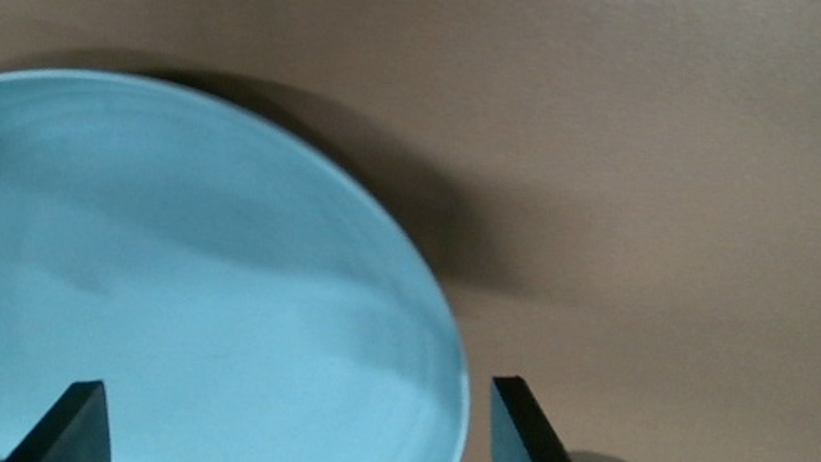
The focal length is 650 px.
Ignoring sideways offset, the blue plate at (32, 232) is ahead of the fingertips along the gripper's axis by 40mm.
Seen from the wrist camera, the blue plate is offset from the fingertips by 85mm to the left.
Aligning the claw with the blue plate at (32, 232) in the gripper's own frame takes 85mm to the left and 30mm up.
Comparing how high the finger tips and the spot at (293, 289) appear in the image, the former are lower.
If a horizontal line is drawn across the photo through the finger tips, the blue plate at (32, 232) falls above it.
